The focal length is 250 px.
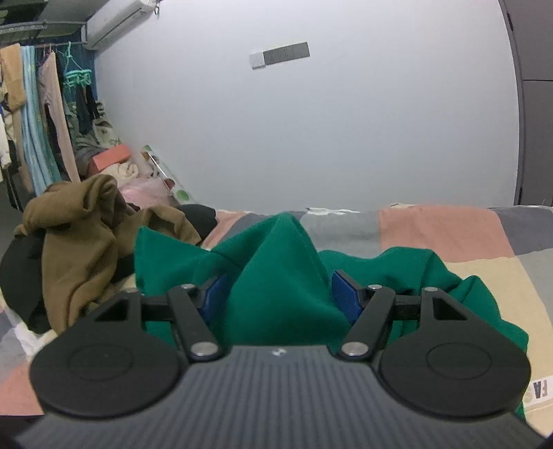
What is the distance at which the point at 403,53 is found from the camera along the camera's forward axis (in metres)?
1.101

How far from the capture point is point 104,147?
1.605 m

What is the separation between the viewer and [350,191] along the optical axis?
154.0cm

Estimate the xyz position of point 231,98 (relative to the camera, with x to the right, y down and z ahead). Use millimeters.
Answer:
(-307, -712, 1477)

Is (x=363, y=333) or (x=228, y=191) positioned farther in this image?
(x=228, y=191)

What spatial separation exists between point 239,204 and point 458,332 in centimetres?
176.4

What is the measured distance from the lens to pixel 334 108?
1356mm

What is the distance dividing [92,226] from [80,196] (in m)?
0.069

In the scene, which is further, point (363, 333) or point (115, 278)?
point (115, 278)

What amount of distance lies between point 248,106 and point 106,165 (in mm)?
1090

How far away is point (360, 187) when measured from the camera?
151.1 centimetres

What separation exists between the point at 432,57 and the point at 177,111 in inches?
65.22

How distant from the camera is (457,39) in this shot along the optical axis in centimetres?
94.5

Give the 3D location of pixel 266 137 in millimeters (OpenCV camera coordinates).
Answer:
(-91, -462, 1535)

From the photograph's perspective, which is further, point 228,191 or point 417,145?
point 228,191

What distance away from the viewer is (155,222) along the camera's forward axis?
0.521 metres

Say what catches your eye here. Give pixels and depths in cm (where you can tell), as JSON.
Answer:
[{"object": "brown garment", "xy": [80, 242], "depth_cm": 40.4}, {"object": "rack", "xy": [40, 25]}]

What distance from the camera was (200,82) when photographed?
1474 millimetres
